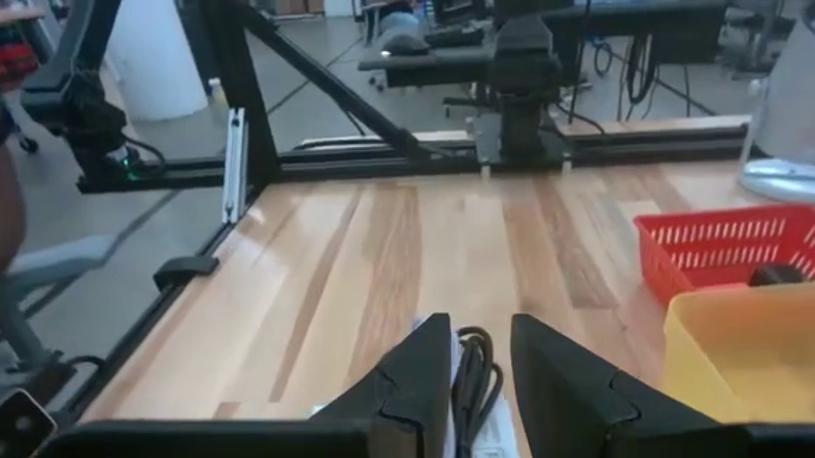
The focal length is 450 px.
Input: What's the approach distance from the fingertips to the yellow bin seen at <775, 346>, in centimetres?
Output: 17.0 centimetres
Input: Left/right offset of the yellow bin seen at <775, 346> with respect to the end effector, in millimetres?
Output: 220 millimetres to the right
